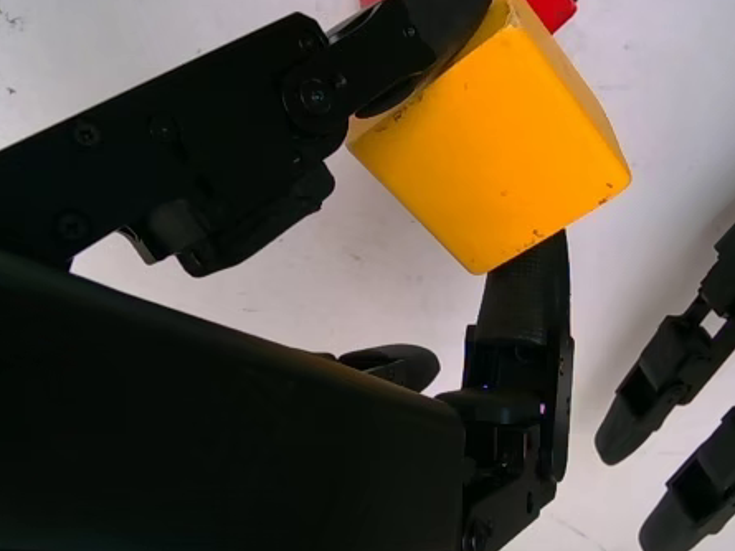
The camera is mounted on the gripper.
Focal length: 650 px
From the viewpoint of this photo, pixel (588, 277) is 347 mm away.
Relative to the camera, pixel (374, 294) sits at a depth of 346 mm.
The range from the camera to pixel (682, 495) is 267 mm.
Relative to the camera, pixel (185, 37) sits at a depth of 245 mm.
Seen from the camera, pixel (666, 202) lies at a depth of 313 mm.
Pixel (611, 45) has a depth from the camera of 255 mm.
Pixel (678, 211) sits 318 mm from the camera.
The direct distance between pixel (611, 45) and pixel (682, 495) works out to 190 mm.
